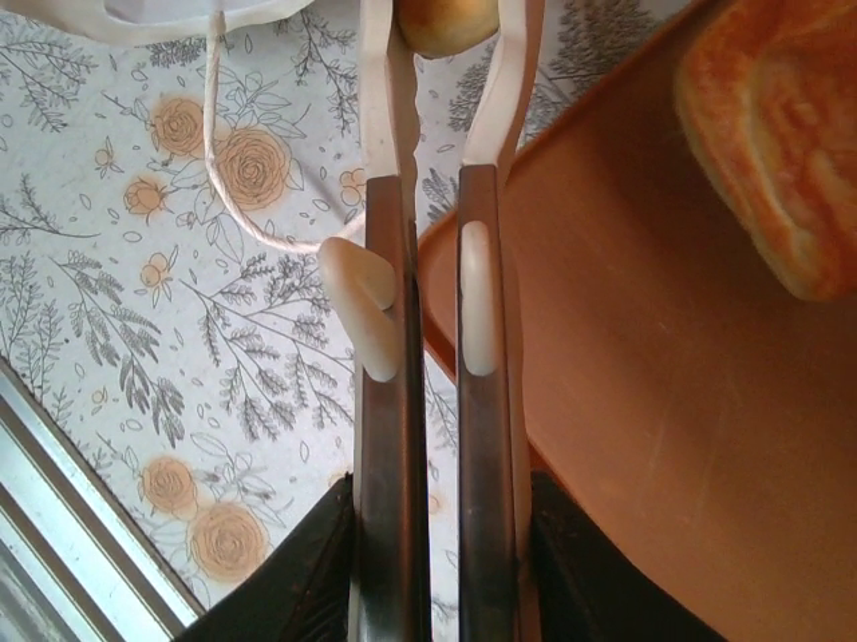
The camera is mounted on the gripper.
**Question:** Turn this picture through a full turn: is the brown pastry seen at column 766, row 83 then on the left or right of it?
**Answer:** Right

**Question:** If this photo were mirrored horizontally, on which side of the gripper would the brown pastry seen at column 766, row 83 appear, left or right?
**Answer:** Left

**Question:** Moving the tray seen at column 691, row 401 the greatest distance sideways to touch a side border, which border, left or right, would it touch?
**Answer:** Left

